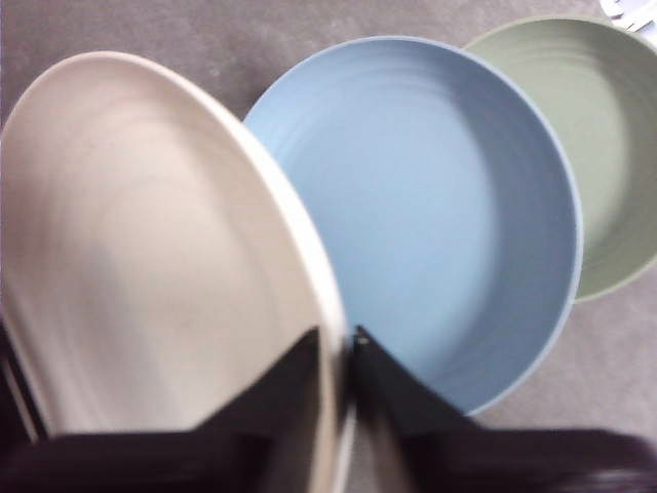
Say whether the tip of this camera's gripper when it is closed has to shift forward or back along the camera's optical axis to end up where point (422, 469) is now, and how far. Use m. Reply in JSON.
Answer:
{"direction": "back", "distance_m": 0.066}

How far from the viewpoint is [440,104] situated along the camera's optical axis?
0.23 metres

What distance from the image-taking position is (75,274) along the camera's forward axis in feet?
0.70

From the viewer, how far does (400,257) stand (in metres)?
0.26

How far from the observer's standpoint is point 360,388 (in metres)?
0.11

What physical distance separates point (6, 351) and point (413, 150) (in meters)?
0.23

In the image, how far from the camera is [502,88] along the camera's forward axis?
0.671 ft

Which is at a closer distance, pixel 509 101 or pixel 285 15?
pixel 509 101

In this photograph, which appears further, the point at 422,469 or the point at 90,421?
the point at 90,421

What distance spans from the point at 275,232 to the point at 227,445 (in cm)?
9.3

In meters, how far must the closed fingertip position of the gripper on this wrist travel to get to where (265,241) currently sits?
0.04

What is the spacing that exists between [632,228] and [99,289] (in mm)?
327

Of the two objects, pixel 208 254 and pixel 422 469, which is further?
pixel 208 254

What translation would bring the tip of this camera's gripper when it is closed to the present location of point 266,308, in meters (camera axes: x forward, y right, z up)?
(0.024, -0.023, 0.006)

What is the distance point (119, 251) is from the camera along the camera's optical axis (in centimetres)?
19.4

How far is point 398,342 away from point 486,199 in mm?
90

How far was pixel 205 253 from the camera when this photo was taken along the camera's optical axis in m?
0.17

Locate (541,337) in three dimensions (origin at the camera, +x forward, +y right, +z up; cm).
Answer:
(20.7, 9.1, -4.0)

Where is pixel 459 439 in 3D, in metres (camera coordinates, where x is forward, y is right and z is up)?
(0.056, 0.015, -0.023)

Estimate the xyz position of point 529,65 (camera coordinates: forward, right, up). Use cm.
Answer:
(32.5, 13.4, 12.6)

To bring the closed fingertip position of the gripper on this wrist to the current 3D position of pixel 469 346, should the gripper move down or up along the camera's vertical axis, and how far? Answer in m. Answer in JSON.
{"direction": "down", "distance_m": 0.023}

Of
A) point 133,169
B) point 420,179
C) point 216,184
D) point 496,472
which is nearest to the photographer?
point 496,472

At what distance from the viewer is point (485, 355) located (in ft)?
0.74

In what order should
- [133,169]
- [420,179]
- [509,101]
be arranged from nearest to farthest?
[133,169], [509,101], [420,179]

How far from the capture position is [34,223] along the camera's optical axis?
21.2 cm

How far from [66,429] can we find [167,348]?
0.254 ft

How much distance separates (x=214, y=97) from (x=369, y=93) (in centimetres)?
16.6
